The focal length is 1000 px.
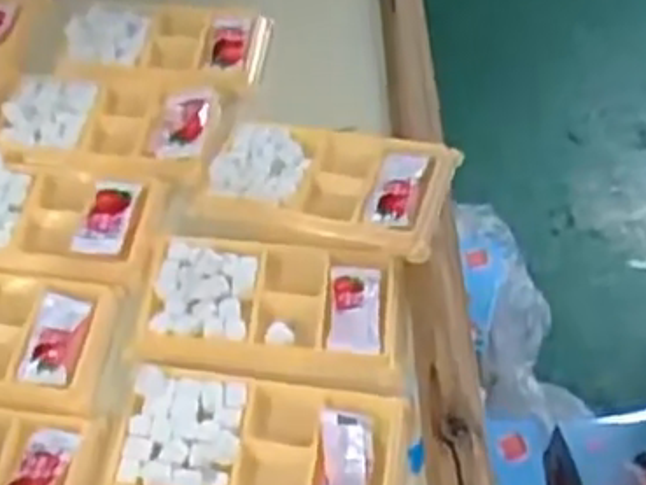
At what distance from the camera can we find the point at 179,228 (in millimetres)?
553

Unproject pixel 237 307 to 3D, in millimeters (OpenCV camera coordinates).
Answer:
(-44, 33, 507)

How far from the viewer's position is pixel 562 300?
1.300 metres

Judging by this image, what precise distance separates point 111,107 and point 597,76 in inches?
40.94

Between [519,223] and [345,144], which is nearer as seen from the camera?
[345,144]

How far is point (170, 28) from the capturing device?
688 millimetres

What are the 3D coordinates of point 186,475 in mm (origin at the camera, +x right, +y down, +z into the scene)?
(-61, 104, 439)

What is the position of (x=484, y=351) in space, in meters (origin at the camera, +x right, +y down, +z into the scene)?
(0.186, 0.126, 1.176)

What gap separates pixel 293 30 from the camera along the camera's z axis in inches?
32.15

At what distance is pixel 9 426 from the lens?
0.461 metres

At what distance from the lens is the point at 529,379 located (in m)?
1.166

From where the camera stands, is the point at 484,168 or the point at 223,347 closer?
the point at 223,347

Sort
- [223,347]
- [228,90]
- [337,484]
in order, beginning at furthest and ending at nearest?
[228,90] > [223,347] > [337,484]

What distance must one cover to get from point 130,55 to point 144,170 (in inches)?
4.08

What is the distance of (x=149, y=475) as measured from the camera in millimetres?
443

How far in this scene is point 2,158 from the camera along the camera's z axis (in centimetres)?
56.9

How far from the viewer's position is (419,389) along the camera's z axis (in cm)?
48.2

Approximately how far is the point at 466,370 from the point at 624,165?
1061mm

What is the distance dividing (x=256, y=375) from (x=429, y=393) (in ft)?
0.278

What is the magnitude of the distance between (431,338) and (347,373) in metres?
0.044

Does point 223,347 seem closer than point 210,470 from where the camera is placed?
No

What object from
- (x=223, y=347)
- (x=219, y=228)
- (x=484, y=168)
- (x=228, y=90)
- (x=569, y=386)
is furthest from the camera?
(x=484, y=168)

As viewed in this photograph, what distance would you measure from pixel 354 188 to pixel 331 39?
312 millimetres
